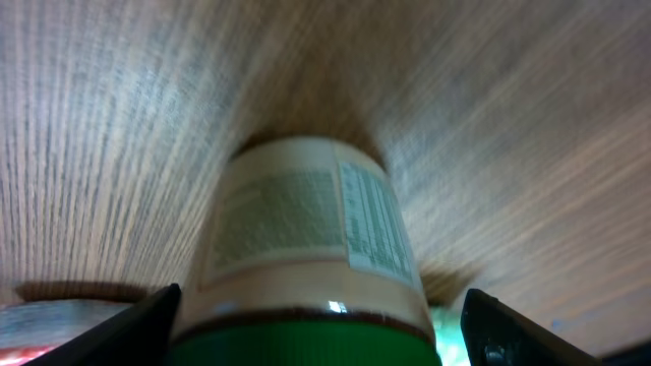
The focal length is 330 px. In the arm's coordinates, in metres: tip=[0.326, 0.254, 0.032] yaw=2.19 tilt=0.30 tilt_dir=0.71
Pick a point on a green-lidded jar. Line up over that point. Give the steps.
Green-lidded jar: at (303, 296)
Where the gripper would land: (320, 194)
Gap right in the picture ~ -0.004 m
Gap up in the picture ~ 0.031 m (measured parallel to the ground, though from here the point appears below the landing spot)
Picture right, in the arm's axes = (cos(yaw), sin(yaw)) = (cos(2.19), sin(2.19)) = (-0.580, 0.814)
Picture up, in the arm's axes = (-sin(yaw), cos(yaw)) = (-0.814, -0.580)
Move = gap right * picture right + gap up * picture up = -0.004 * (-0.580, 0.814) + 0.031 * (-0.814, -0.580) = (-0.023, -0.021) m
New position = tip + move = (0.326, 0.254) + (-0.023, -0.021) = (0.303, 0.233) m
Length of the move = sqrt((-0.023)**2 + (-0.021)**2) = 0.031 m
Lined up to begin with (within 0.02 m)? 0.031 >= 0.02, so no
